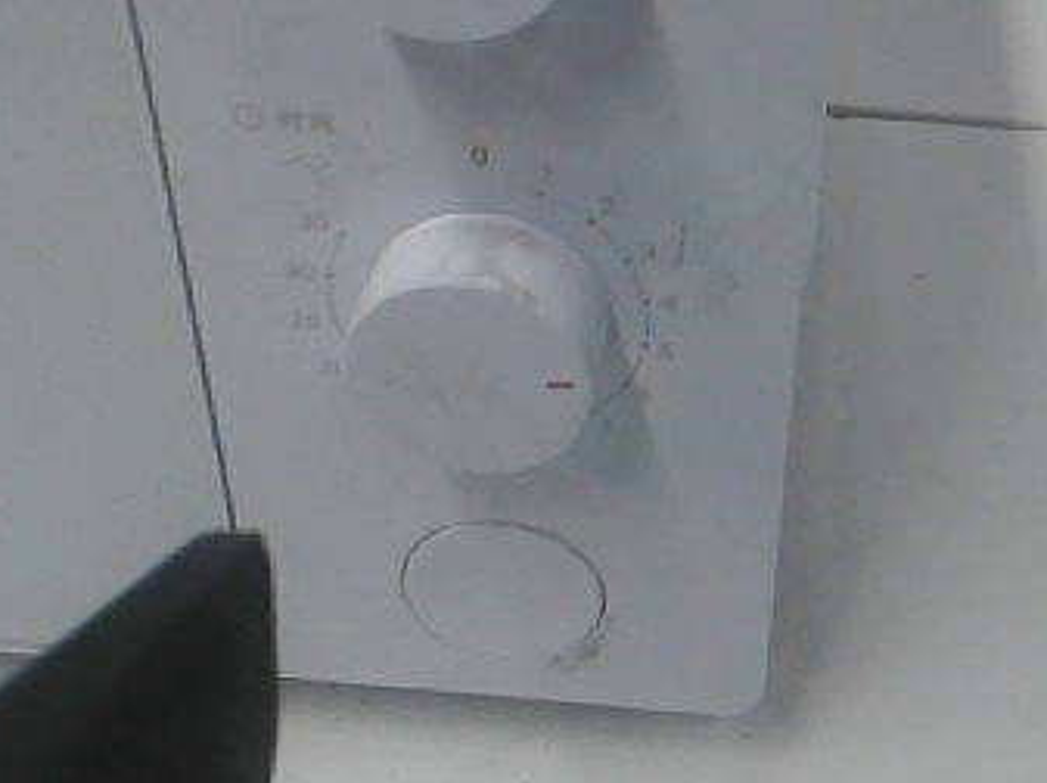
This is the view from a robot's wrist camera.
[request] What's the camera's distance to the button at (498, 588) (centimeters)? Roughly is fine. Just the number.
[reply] 27
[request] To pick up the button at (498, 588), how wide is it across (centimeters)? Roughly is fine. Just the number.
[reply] 4
